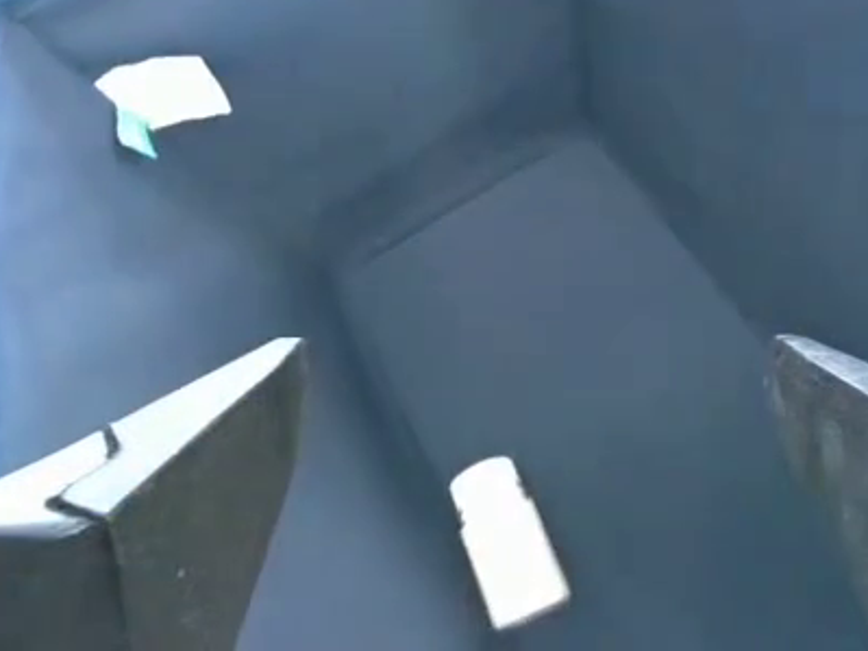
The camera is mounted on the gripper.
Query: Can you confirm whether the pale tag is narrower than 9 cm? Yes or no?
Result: yes
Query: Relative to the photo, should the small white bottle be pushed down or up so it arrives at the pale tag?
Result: up
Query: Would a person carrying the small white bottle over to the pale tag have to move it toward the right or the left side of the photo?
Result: left
